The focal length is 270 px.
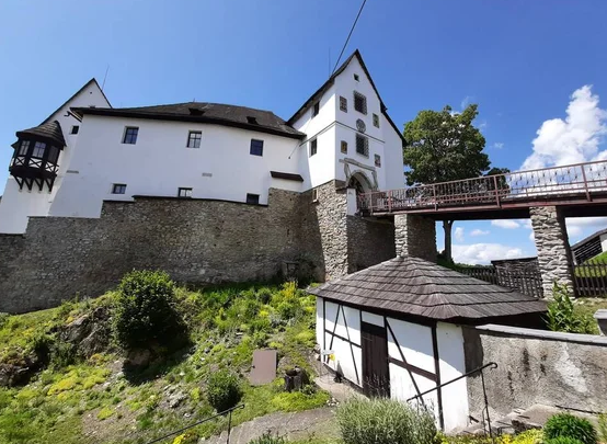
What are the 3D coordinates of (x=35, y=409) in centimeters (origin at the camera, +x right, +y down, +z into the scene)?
(-883, 615, 911)

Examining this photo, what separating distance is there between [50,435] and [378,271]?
10.6m

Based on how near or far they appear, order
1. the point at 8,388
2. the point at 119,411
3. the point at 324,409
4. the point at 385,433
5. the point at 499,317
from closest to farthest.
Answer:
the point at 385,433 → the point at 499,317 → the point at 324,409 → the point at 119,411 → the point at 8,388

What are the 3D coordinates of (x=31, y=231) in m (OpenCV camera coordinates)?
(-15.70, 0.53, 15.64)

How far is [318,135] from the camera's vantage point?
1919 centimetres

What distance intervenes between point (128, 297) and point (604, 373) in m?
12.9

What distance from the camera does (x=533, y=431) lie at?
11.9ft

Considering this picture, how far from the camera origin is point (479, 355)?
499cm

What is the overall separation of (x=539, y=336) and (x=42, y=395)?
14.8 meters

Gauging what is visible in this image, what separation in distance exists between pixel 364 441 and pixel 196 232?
14605 millimetres

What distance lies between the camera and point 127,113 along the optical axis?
719 inches

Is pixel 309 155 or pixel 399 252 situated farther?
pixel 309 155

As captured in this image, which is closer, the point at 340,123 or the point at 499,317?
the point at 499,317

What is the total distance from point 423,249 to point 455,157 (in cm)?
959

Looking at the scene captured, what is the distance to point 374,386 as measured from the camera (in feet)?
23.5

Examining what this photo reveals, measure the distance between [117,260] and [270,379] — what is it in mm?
12615

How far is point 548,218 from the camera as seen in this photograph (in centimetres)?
1043

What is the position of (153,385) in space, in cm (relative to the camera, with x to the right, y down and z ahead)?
(-505, 548, 932)

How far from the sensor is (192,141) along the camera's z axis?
61.8 feet

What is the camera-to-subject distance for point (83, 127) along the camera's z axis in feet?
59.2

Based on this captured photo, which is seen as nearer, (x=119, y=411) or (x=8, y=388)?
(x=119, y=411)

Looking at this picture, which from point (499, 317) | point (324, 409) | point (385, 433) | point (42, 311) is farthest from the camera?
point (42, 311)

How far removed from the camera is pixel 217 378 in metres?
7.66
